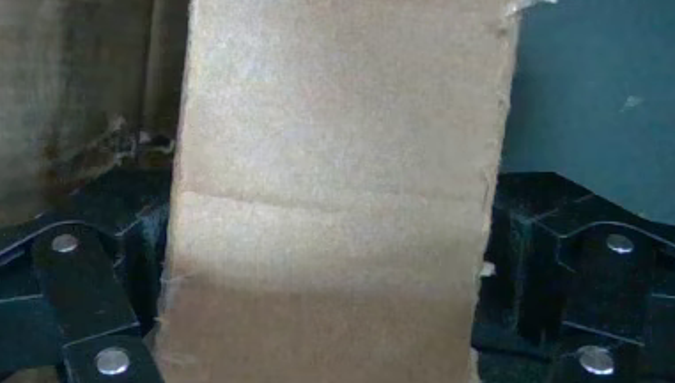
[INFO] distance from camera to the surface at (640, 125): 0.311 m
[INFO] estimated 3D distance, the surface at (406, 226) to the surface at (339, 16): 0.035 m
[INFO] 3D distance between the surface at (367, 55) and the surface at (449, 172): 0.023 m
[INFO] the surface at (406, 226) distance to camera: 0.126 m
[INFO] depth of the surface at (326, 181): 0.123 m
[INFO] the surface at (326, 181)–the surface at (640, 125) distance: 0.224 m
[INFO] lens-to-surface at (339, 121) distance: 0.121 m
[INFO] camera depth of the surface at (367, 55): 0.120 m
